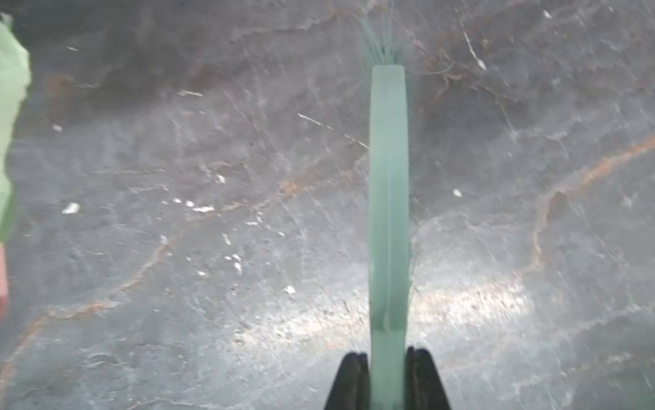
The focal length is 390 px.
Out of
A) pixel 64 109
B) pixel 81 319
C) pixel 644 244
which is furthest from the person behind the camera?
pixel 81 319

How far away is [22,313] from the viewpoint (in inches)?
12.88

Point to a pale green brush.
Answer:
(388, 164)

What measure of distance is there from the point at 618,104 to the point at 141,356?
1.162ft

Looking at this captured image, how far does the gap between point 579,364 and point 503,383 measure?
4.9 centimetres

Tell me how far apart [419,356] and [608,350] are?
215 mm

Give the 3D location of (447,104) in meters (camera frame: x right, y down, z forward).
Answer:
(0.076, -0.059, 0.232)

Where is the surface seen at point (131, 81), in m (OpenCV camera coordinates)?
(-0.132, -0.082, 0.281)

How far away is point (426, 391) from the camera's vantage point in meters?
0.080

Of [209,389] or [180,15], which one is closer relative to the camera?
[180,15]

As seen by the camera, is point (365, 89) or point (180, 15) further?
point (180, 15)

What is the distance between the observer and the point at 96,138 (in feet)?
0.963

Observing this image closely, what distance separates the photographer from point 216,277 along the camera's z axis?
0.287 m

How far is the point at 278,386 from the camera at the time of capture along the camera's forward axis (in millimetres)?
287

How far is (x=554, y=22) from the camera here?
0.684 feet

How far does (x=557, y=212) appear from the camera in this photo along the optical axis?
22.5 cm

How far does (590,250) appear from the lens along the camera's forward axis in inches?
8.82

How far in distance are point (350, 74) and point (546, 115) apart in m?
0.126
